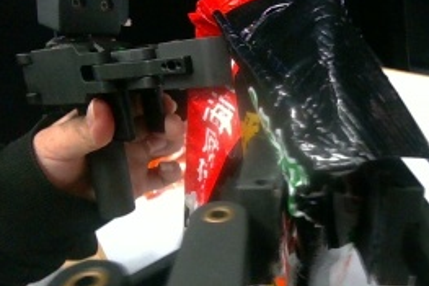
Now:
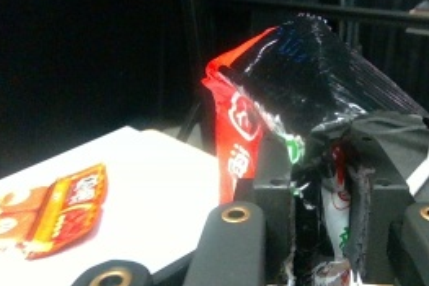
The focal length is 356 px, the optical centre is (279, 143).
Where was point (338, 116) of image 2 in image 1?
moved
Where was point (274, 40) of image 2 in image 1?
moved
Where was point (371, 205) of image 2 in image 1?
on the gripper
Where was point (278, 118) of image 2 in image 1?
moved
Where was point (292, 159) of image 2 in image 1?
moved
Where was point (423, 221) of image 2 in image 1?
on the gripper
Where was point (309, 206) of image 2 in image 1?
moved
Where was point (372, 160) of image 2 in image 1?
on the gripper
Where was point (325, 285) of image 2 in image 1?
moved
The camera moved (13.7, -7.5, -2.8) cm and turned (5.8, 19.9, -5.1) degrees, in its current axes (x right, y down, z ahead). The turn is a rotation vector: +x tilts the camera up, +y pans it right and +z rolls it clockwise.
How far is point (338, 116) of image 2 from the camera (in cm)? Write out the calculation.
In image 1: it moved, so can't triangulate
Estimated depth ≈ 8.5 cm
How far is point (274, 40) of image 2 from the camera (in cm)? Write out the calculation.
In image 1: it moved, so can't triangulate
Estimated depth ≈ 13.0 cm
